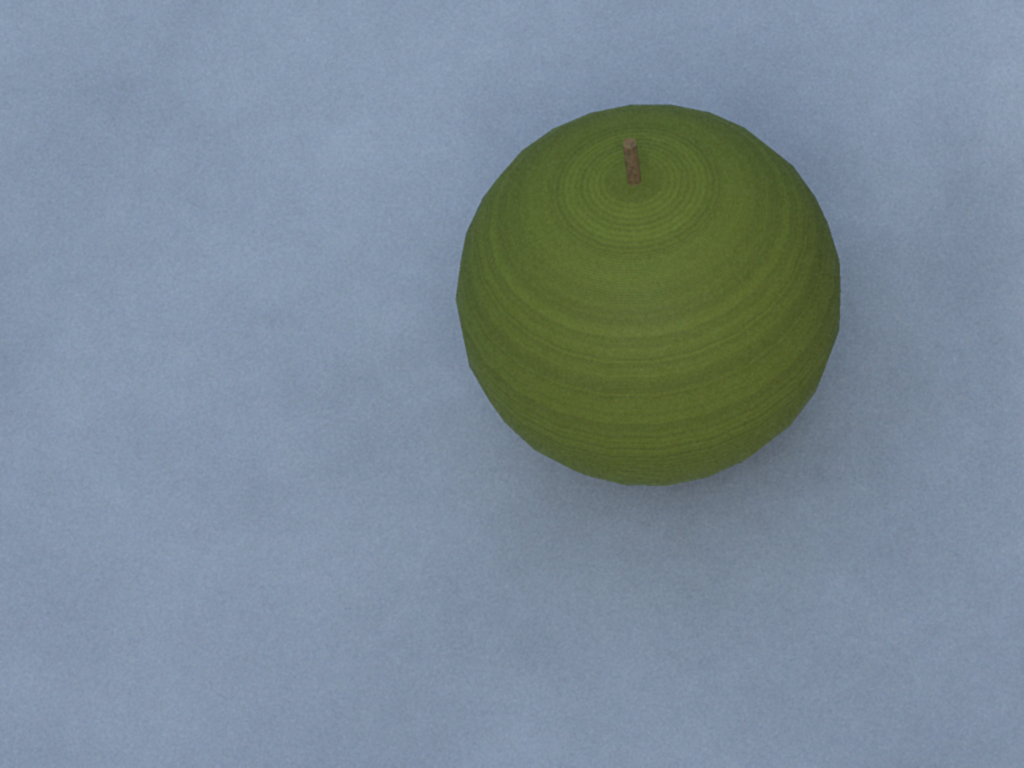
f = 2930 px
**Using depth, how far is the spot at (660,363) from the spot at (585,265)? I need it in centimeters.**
Approx. 2.2 cm.

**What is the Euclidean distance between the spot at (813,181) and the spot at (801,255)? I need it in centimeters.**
Approx. 8.2 cm.

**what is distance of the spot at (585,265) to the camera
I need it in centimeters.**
Approx. 52.1 cm.

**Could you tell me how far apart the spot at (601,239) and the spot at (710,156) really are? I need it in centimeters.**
Approx. 2.7 cm.

